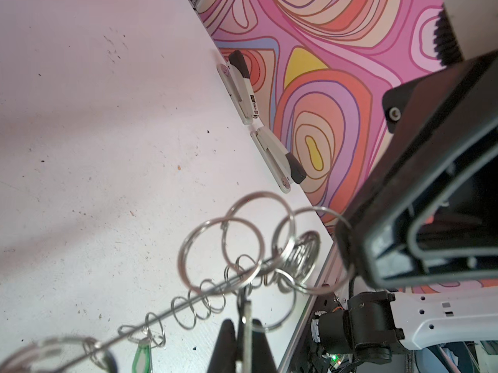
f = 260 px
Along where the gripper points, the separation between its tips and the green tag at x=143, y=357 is 4.3 in.
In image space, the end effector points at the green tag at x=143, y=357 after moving down.
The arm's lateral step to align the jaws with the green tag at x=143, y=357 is 3.9 in to the left.
